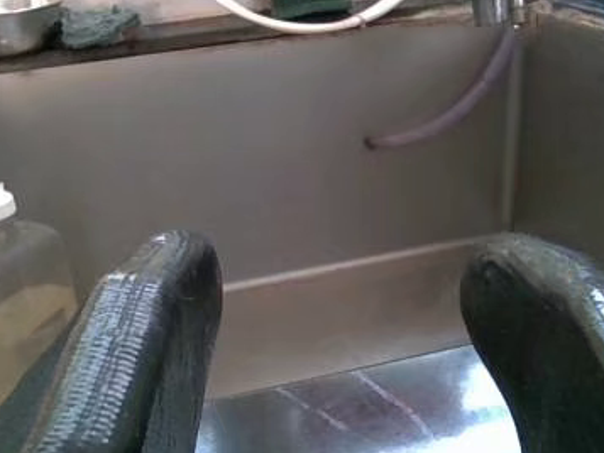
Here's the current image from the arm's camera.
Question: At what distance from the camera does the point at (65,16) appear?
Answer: Its depth is about 50.1 cm.

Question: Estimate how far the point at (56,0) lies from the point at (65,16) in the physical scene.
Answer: Best guess: 3.2 cm.

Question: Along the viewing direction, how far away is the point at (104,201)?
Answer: Somewhere near 54.5 cm.

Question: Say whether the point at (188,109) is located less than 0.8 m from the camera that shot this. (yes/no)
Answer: Yes

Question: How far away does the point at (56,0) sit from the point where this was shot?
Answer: Approximately 52.3 cm.

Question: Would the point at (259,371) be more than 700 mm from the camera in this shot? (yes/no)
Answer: No

